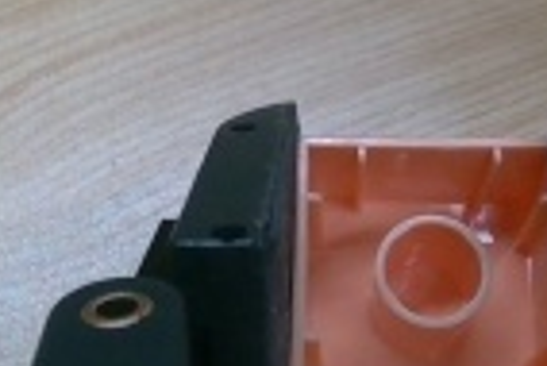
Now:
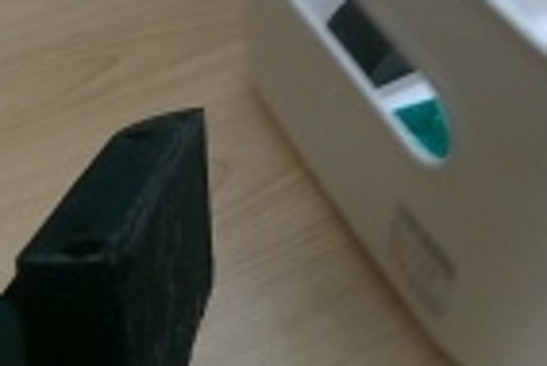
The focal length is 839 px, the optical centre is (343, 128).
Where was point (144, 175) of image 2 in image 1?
on the gripper
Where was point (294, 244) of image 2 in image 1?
out of view
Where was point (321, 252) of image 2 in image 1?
out of view
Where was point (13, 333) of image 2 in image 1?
on the gripper
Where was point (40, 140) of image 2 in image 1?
out of view
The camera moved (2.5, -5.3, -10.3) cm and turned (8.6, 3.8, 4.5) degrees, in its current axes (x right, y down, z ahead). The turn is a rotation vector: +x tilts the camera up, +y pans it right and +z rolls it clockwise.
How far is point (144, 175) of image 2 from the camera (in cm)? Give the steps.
Match in image 1: it moves with the camera, so can't triangulate
Depth by eye ≈ 8.3 cm
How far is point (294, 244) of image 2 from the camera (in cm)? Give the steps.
Match in image 1: out of view, so can't triangulate
Depth by eye ≈ 27.8 cm
